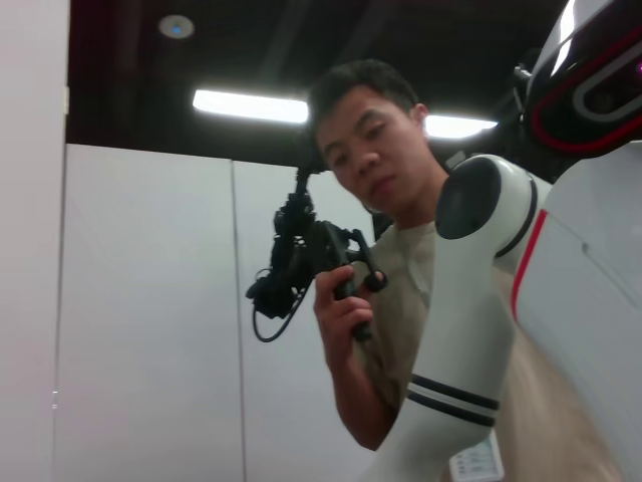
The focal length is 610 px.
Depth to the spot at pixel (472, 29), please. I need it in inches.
144.4 in
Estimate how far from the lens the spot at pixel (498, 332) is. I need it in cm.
46.2 cm
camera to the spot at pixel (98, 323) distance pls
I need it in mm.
1225 mm
